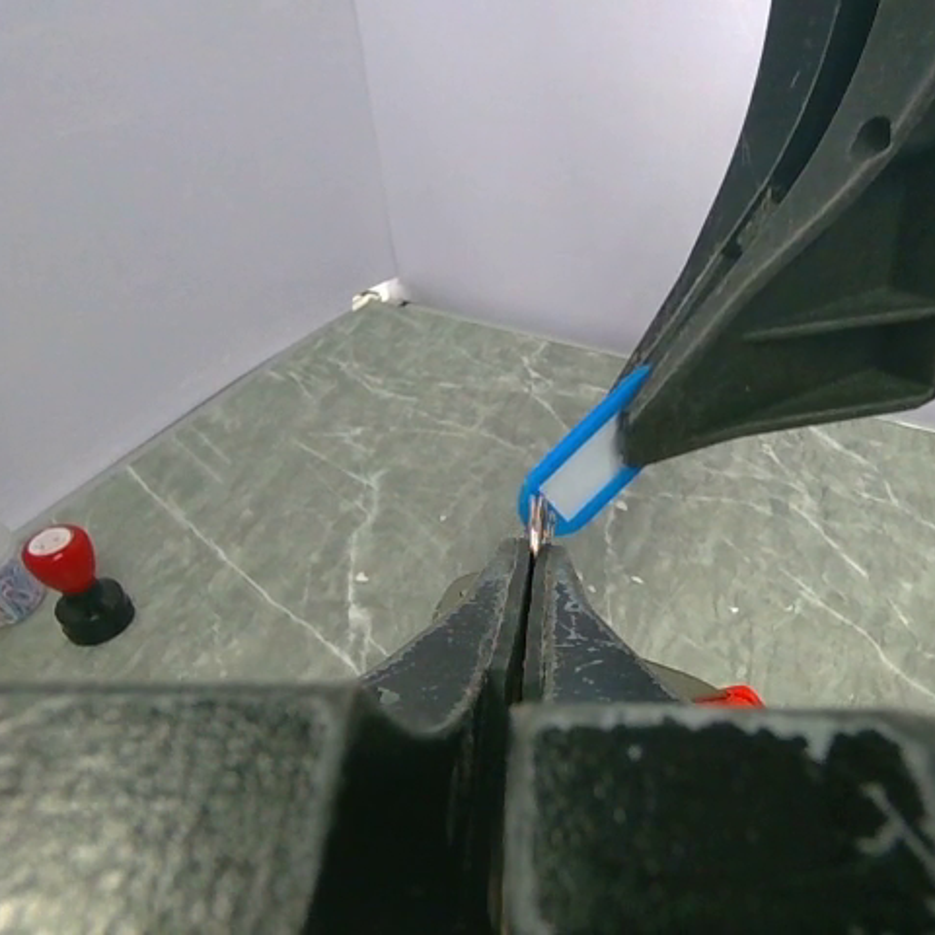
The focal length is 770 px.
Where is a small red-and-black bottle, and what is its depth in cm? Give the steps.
Position in the image: (69, 581)
Endpoints: (41, 532), (111, 637)
Span in the image = sqrt((111 - 41)^2 + (637 - 532)^2) = 126 px
True span ≈ 7.9 cm
Distance from the camera = focal length * true span / span in the image = 770 * 7.9 / 126 = 48.3 cm
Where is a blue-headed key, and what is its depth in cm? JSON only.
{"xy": [581, 468], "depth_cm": 17.0}
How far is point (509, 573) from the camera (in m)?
0.12
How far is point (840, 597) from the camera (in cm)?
50.4
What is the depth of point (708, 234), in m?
0.17
